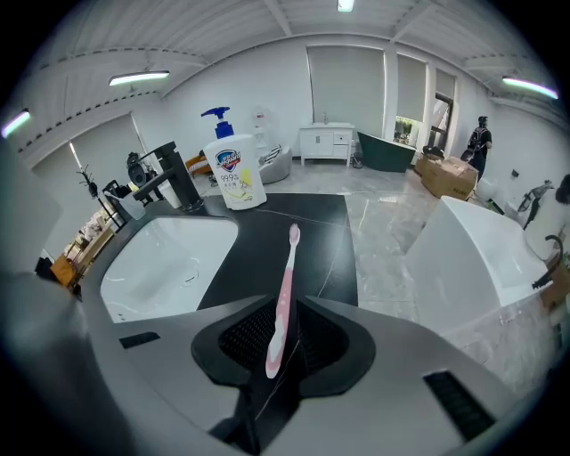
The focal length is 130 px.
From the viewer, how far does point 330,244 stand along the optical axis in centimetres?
19.5

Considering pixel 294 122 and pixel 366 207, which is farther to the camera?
pixel 294 122

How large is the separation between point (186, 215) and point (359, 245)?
121.1 cm

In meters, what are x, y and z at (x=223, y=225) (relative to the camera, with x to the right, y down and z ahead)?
(-0.133, -0.009, 0.270)

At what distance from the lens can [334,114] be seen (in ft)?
7.343

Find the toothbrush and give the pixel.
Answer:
(288, 276)

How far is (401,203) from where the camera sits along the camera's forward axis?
1432 millimetres

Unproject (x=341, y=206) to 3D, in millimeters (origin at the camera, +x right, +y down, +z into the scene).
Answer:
(111, -47, 252)

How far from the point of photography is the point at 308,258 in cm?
18.4

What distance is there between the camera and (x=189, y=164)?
2.945 m

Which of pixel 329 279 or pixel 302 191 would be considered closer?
pixel 329 279

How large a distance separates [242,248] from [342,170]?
2621 millimetres

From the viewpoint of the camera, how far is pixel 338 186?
185.8 centimetres

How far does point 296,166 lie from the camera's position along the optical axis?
2.632 metres

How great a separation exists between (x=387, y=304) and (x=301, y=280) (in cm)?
95.9

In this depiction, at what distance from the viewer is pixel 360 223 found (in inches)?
50.42

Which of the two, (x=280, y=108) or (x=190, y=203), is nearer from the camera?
(x=190, y=203)

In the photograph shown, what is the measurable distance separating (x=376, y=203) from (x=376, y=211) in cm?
18.7
